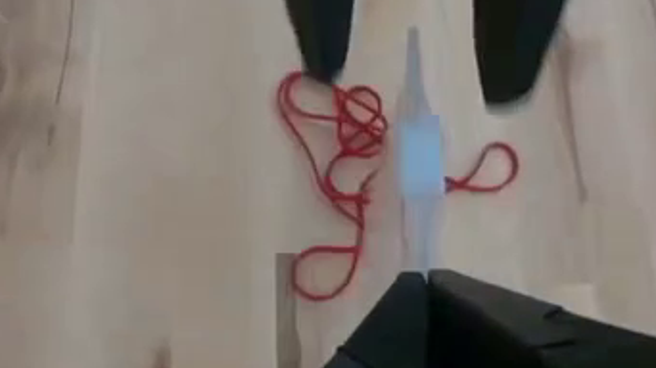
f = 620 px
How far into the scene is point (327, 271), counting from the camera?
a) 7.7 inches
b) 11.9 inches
b
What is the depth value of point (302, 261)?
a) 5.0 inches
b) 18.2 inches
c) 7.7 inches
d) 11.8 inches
d
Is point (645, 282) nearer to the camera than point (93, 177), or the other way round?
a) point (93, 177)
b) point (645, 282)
a
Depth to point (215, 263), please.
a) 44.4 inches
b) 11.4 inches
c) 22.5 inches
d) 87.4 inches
b
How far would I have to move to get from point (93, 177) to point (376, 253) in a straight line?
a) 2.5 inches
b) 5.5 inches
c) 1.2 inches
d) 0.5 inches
b
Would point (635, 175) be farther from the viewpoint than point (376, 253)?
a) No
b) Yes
b
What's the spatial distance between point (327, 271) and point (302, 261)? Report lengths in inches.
0.5 inches
